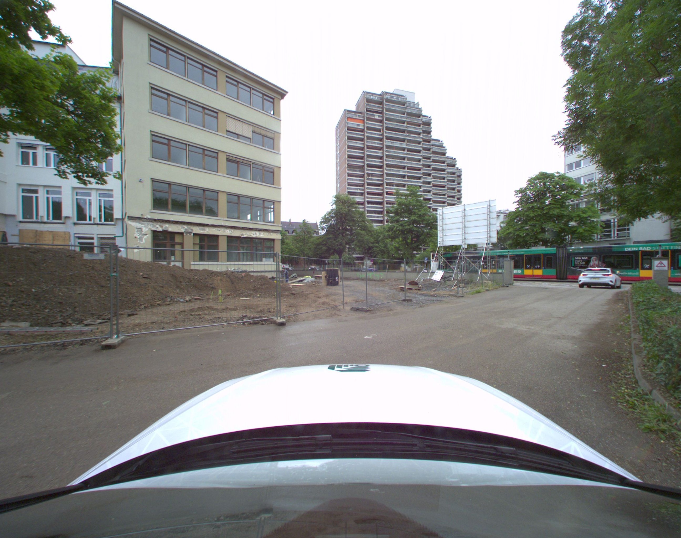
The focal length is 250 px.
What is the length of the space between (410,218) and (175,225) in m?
23.2

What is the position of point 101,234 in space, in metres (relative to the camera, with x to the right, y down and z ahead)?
(-22.84, -3.03, 23.92)

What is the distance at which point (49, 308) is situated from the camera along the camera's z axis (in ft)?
25.0

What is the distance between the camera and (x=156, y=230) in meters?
21.0

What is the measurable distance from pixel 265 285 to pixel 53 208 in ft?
76.8

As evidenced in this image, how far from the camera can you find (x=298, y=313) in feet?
29.6

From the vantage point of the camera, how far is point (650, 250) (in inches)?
800

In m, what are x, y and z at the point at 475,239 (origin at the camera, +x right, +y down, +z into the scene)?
(11.04, -2.32, 21.55)

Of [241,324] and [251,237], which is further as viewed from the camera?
[251,237]

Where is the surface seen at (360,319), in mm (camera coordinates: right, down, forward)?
(463, 1537, 7589)

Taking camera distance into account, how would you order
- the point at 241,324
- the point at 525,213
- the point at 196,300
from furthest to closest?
the point at 525,213, the point at 196,300, the point at 241,324

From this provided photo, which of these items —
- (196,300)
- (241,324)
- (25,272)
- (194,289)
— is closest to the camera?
(241,324)

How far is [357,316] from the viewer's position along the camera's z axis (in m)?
8.38

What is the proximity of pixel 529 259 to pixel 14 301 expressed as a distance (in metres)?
34.1

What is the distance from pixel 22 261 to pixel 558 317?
56.3 ft

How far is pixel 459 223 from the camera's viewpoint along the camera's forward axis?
74.0ft

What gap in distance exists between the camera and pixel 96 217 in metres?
23.7

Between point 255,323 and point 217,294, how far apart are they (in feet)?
26.1

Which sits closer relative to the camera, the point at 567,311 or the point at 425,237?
the point at 567,311

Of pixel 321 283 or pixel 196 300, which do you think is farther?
pixel 321 283

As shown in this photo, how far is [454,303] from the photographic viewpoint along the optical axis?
11205 millimetres

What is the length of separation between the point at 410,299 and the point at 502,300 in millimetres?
4207

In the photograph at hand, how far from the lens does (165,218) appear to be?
2141 cm
